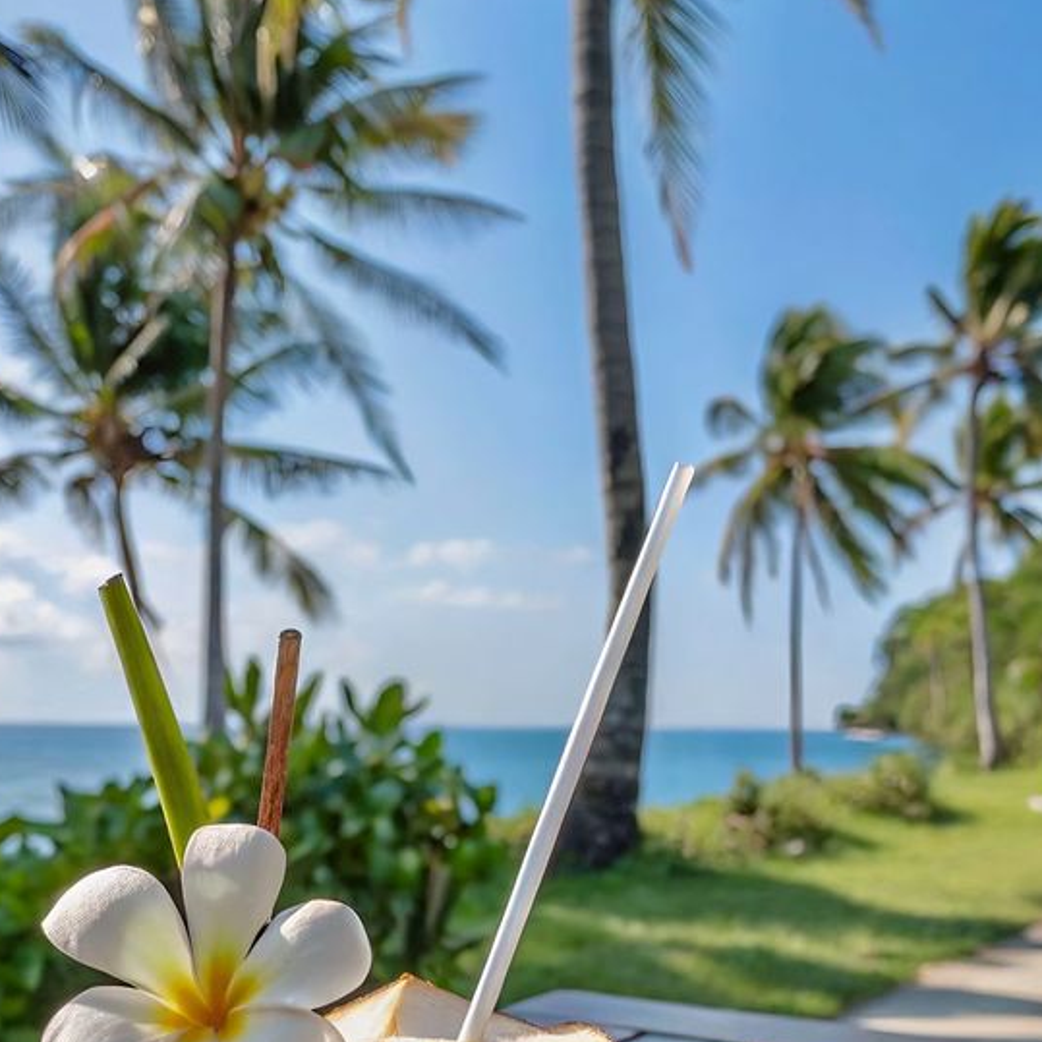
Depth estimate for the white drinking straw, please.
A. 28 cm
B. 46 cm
B
